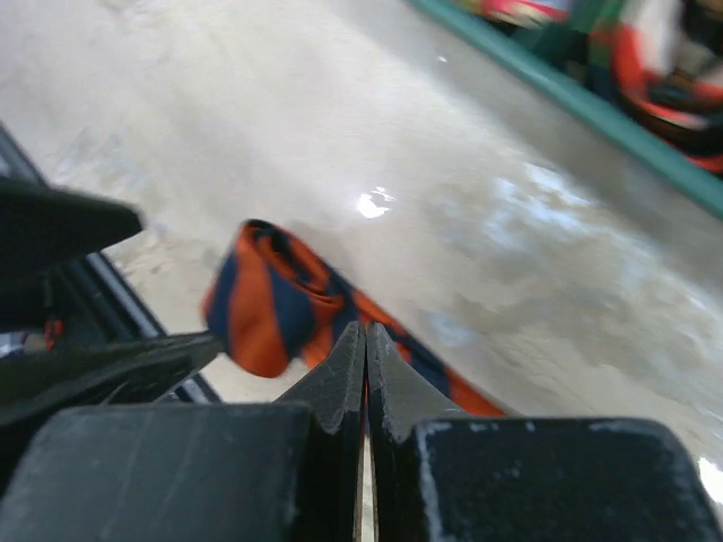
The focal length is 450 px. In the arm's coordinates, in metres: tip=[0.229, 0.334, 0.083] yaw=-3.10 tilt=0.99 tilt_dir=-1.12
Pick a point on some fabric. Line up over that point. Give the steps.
Fabric: pixel (277, 305)
Going straight down, the gripper lands at: (443, 315)
Error right in the picture ≈ -0.059 m
Error up in the picture ≈ 0.005 m
Picture right, in the arm's axes = (cos(yaw), sin(yaw)) = (cos(-3.10), sin(-3.10)) = (-0.999, -0.042)
Picture up, in the arm's axes = (-sin(yaw), cos(yaw)) = (0.042, -0.999)
Move = error right * picture right + error up * picture up = -0.059 * (-0.999, -0.042) + 0.005 * (0.042, -0.999) = (0.059, -0.003) m
Target = tip + move = (0.229, 0.334) + (0.059, -0.003) = (0.288, 0.331) m
Distance to move = sqrt(0.059^2 + (-0.003)^2) = 0.059 m
Lined up before moving (within 0.02 m)? 0.059 >= 0.02, so no
